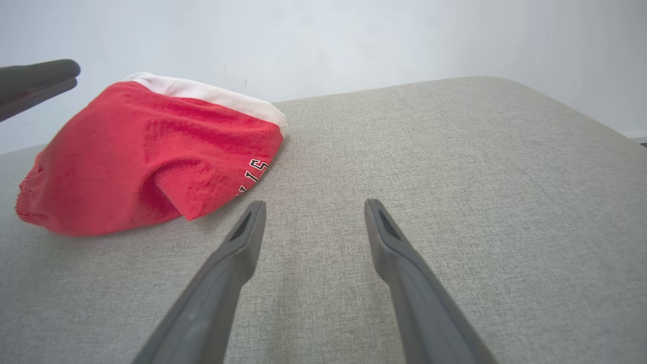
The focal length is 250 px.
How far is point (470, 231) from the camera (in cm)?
16.8
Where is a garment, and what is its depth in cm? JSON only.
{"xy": [152, 152], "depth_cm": 16.1}
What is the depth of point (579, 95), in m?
0.58
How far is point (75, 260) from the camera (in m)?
0.18
